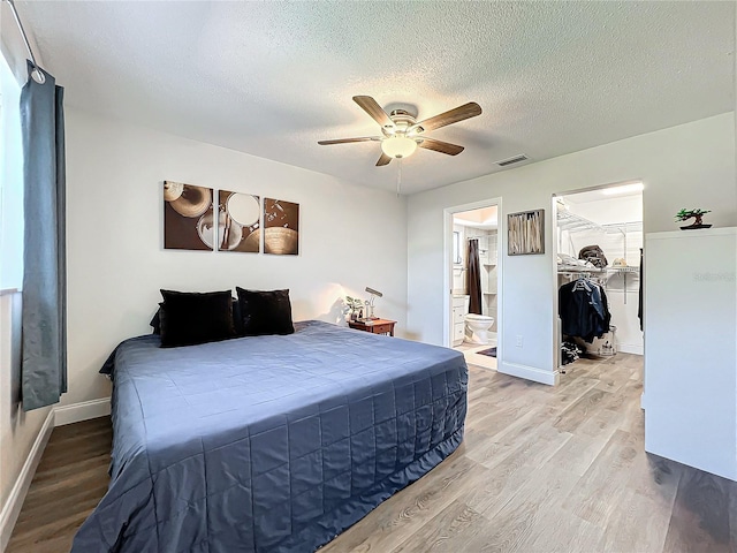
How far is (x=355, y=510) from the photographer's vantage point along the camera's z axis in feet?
5.11

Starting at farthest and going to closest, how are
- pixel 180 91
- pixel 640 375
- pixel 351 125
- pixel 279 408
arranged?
1. pixel 640 375
2. pixel 351 125
3. pixel 180 91
4. pixel 279 408

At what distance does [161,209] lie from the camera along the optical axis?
2.92m

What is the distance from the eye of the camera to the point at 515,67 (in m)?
1.95

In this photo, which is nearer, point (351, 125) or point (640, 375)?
point (351, 125)

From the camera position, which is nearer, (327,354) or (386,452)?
(386,452)

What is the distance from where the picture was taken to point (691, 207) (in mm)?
2600

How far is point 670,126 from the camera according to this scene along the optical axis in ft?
8.72

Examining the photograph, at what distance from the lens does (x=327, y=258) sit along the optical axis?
408cm

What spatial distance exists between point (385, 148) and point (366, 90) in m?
0.39

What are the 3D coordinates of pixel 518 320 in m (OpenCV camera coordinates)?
(1.76, 0.52, 3.76)

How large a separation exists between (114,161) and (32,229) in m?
1.29

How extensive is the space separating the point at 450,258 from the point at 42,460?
433 cm

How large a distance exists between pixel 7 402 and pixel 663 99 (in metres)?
4.27

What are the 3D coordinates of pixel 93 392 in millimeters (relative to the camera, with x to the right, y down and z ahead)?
(-2242, 945, 2619)

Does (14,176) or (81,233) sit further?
(81,233)

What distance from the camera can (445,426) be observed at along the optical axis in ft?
6.81

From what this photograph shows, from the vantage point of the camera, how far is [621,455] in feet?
7.00

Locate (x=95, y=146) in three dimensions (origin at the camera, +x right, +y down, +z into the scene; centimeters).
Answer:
(-222, -105, 261)

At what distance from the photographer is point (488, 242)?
21.6ft

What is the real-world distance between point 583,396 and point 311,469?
2935mm

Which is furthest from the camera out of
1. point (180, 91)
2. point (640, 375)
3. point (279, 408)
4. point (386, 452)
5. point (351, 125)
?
point (640, 375)

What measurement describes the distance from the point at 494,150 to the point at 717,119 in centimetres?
161
